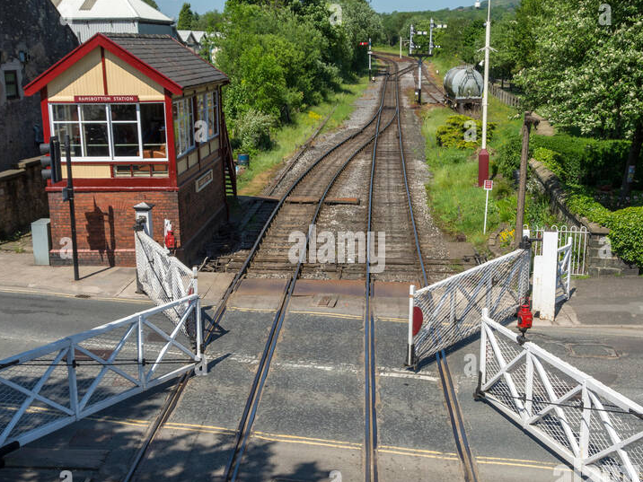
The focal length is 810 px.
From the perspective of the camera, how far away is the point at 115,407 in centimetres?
1264

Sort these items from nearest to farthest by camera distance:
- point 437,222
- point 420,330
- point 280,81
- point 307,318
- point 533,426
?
1. point 533,426
2. point 420,330
3. point 307,318
4. point 437,222
5. point 280,81

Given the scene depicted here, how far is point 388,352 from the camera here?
15.3m

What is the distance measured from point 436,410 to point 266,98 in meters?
36.0

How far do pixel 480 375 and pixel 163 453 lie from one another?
5270 mm

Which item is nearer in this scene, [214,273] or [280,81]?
[214,273]

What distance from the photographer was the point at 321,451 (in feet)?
36.8

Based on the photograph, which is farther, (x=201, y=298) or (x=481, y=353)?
(x=201, y=298)

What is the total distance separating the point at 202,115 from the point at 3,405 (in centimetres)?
1447

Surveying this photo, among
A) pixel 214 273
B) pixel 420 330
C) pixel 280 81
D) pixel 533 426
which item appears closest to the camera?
pixel 533 426

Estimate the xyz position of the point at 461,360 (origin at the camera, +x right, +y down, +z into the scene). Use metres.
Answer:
(2.63, 2.25, 15.13)

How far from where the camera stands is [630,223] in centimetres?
2003

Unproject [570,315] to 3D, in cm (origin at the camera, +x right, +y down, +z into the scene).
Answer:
(545, 163, 1758)

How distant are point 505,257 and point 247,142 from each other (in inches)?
1003

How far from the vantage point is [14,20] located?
92.6 feet

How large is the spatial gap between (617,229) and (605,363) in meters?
6.27

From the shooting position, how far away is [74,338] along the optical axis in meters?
11.5

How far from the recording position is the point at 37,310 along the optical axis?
18.1m

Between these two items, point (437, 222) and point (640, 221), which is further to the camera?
point (437, 222)

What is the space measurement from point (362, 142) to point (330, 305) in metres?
27.8

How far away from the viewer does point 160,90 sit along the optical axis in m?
20.8

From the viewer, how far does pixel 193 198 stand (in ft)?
75.4

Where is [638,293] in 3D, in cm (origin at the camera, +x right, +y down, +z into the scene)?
(740, 122, 1873)
